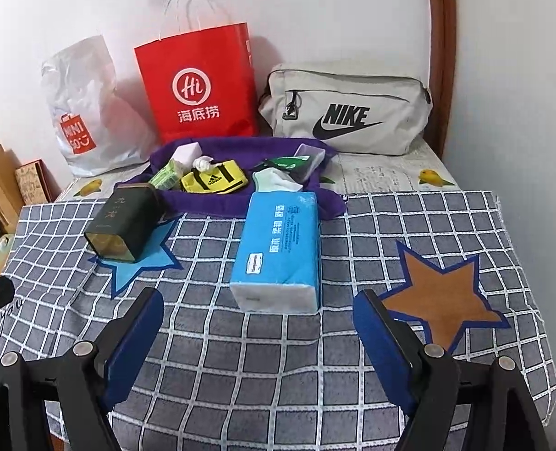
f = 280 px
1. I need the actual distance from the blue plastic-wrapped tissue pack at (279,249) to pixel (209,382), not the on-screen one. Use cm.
16.0 cm.
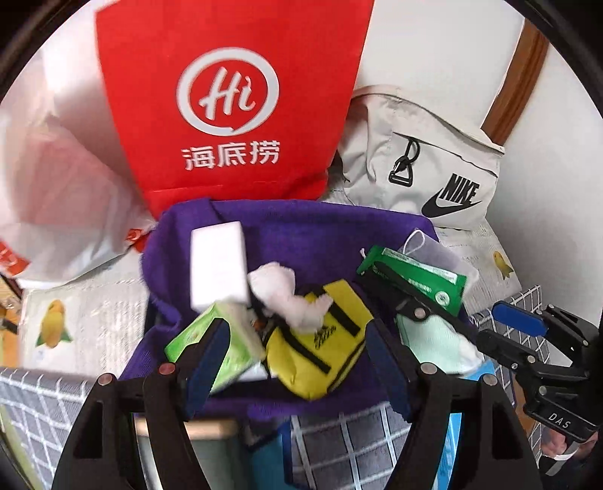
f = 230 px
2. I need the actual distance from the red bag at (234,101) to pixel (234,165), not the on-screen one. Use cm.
7.0 cm.
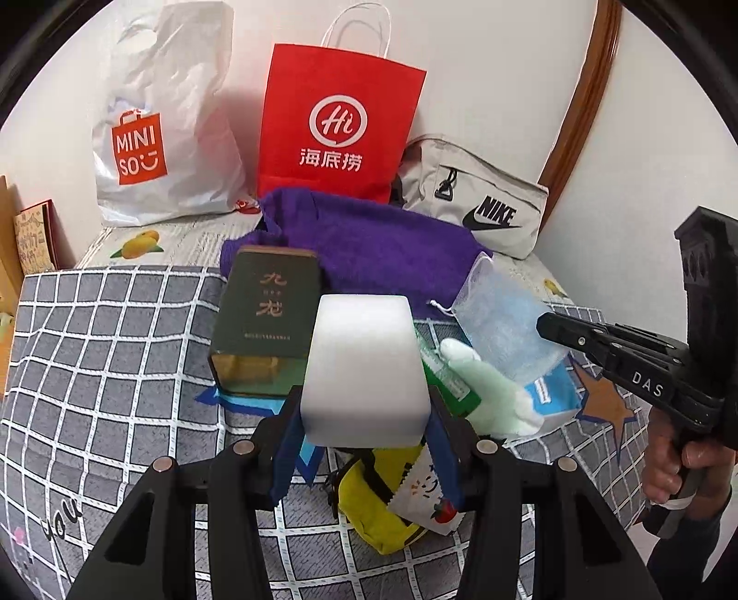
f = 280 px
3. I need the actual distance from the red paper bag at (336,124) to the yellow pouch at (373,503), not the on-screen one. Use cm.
44.8 cm.
